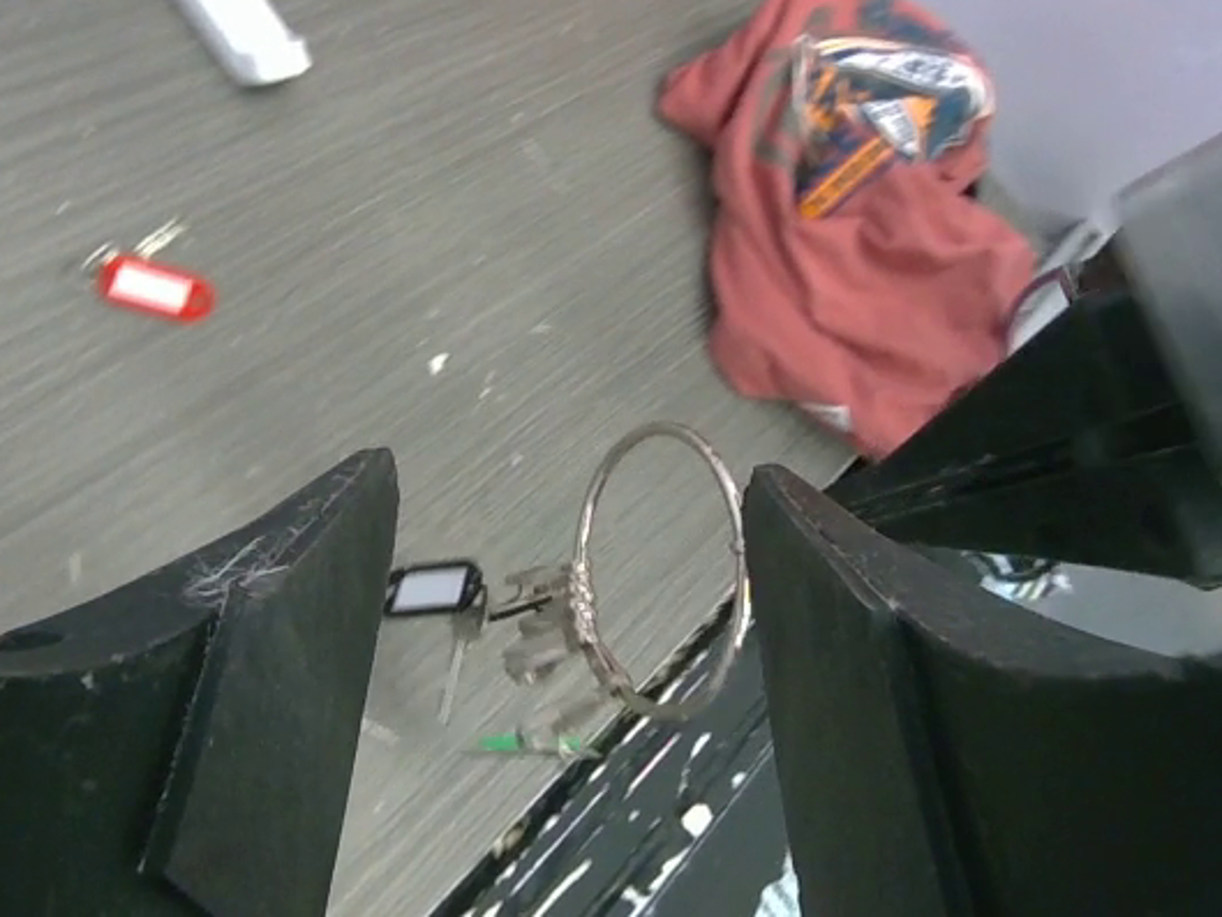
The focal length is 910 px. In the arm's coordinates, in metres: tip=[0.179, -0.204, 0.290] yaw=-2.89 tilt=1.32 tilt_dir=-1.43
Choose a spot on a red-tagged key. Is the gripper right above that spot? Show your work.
Red-tagged key: pixel (160, 292)
Where the gripper would land: (296, 648)
Gap right in the image ≈ -0.080 m
Gap up in the image ≈ 0.150 m
Image right, in the arm's axes = (cos(yaw), sin(yaw)) = (cos(-2.89), sin(-2.89)) = (-0.969, -0.249)
Image up, in the arm's axes = (-sin(yaw), cos(yaw)) = (0.249, -0.969)
Move = gap right · image right + gap up · image up = -0.080 · (-0.969, -0.249) + 0.150 · (0.249, -0.969) = (0.115, -0.125) m
Target = tip + move = (0.179, -0.204) + (0.115, -0.125) = (0.294, -0.329) m
Distance to move = √(0.115² + (-0.125)²) = 0.170 m
Lined up (within 0.02 m)? 0.170 ≥ 0.02, so no
